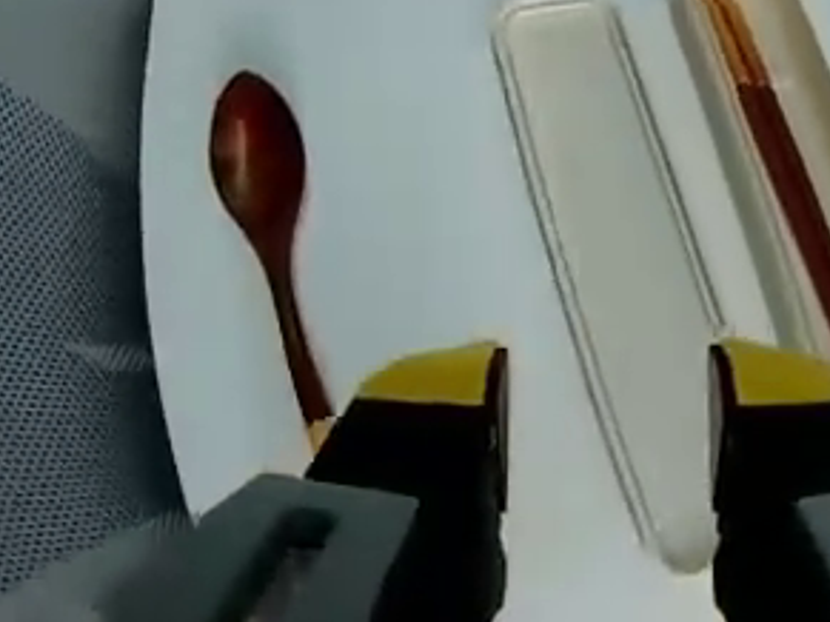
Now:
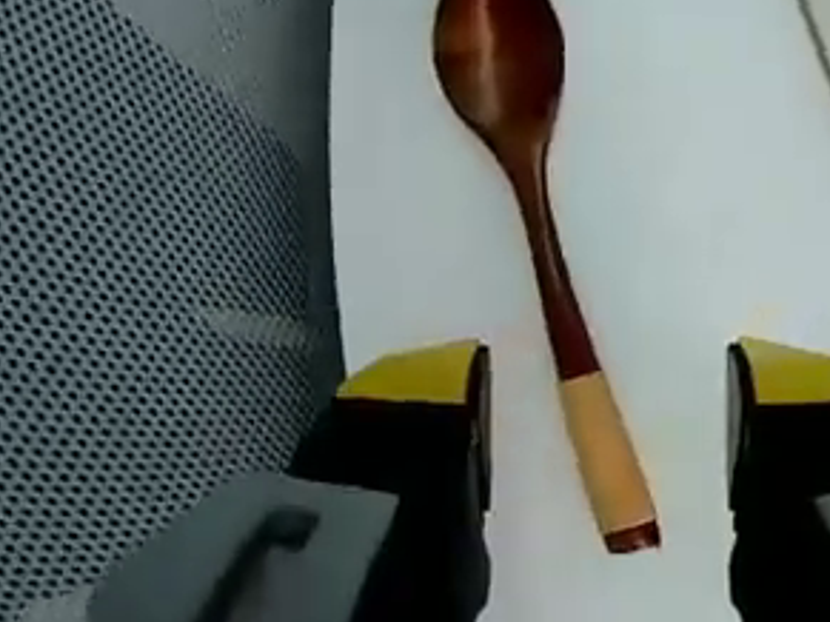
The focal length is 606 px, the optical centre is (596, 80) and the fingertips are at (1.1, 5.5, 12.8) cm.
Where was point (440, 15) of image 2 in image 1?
[214, 127]
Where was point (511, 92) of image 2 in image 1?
[262, 194]
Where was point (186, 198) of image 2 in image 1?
[16, 224]
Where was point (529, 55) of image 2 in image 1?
[276, 165]
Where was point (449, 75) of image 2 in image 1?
[218, 174]
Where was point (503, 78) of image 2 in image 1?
[255, 183]
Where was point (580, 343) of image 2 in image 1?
[314, 392]
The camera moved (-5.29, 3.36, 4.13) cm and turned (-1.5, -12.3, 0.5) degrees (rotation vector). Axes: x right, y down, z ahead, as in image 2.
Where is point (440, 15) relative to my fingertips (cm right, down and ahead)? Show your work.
In image 1: (214, 127)
Lens distortion: too large to triangulate
Depth by eye ≈ 18.6 cm
Right of the camera = (x - centre x) · depth / focal length = (440 - 596) · 18.6 / 606 = -4.8 cm
Down from the camera = (y - centre y) · depth / focal length = (15 - 80) · 18.6 / 606 = -2.0 cm
Offset = (right, down, depth) - fingertips = (-4.8, -2.0, 18.6) - (1.1, 5.5, 12.8) = (-5.9, -7.5, 5.8) cm
Between the fingers? no
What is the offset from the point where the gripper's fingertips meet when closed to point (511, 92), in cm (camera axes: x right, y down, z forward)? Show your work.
In image 1: (262, 194)
Lens distortion: too large to triangulate
Depth by eye ≈ 17.7 cm
Right of the camera = (x - centre x) · depth / focal length = (511 - 596) · 17.7 / 606 = -2.5 cm
Down from the camera = (y - centre y) · depth / focal length = (92 - 80) · 17.7 / 606 = 0.4 cm
Offset = (right, down, depth) - fingertips = (-2.5, 0.4, 17.7) - (1.1, 5.5, 12.8) = (-3.6, -5.1, 4.9) cm
Between the fingers? no
